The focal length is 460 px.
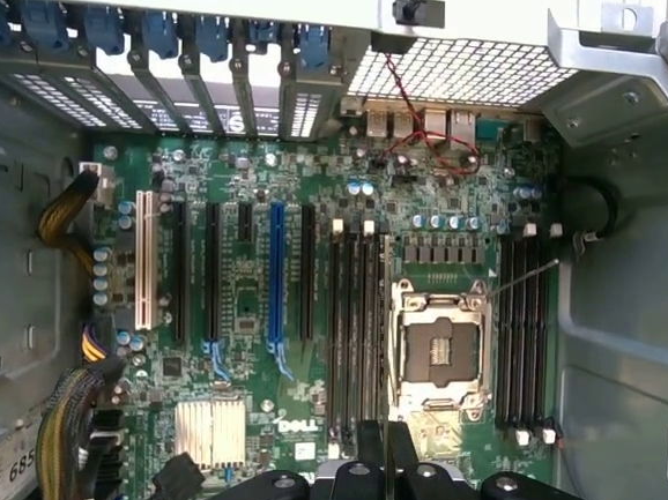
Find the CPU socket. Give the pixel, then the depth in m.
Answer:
(442, 350), 0.319 m

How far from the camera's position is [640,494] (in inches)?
9.87

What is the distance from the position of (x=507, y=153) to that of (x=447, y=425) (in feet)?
0.661

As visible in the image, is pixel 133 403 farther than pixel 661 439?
Yes

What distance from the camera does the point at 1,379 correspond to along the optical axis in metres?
0.208

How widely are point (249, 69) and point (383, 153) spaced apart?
0.136 meters

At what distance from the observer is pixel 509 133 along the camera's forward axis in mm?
323

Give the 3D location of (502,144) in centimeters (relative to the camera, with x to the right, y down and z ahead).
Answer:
(12.1, -7.6, 32.6)

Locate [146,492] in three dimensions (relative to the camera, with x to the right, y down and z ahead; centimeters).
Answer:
(-12.4, 16.0, 29.5)

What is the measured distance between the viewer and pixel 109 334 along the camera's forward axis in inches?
11.13

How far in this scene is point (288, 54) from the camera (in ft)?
0.642

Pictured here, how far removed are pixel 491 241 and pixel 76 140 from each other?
0.926 ft

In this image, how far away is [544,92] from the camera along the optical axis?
259 millimetres

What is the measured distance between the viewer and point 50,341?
25.2 cm

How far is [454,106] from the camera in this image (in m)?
0.286

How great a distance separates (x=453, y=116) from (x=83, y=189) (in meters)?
0.218

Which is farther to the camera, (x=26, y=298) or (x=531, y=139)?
(x=531, y=139)

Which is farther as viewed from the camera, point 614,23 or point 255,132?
point 255,132
